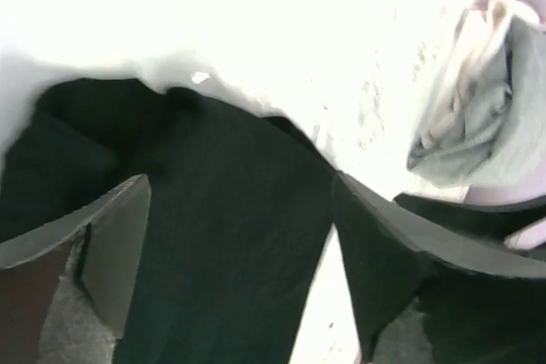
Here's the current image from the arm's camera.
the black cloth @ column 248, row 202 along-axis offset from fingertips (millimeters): 66
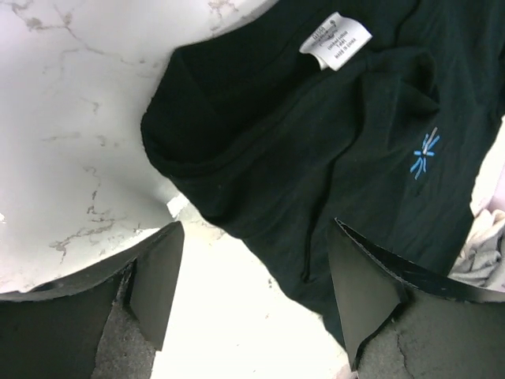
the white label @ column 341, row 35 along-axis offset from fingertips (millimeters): 74
